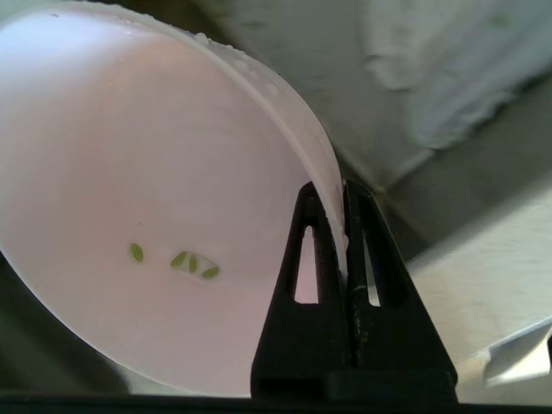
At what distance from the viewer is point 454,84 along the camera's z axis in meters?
0.410

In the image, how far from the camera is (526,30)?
0.365m

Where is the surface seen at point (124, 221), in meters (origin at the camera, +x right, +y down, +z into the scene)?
(-0.084, 0.008, 0.210)

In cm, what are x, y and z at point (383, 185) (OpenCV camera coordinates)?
(14.7, -2.9, 49.6)

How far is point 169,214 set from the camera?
209mm

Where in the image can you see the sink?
[534,218]

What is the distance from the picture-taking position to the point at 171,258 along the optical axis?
217 millimetres

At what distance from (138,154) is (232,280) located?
84 mm

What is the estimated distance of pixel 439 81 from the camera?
419 mm

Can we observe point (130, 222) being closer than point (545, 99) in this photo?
Yes

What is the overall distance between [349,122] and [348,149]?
0.123 ft

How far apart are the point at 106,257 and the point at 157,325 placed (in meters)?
0.046

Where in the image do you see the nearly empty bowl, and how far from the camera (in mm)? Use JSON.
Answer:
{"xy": [119, 189], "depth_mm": 206}

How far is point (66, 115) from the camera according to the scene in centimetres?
17.7

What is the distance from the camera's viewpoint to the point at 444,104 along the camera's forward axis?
424 millimetres

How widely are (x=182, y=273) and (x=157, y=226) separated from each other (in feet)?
0.100

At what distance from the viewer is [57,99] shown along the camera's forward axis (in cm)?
16.9

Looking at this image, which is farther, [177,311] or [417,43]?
[417,43]
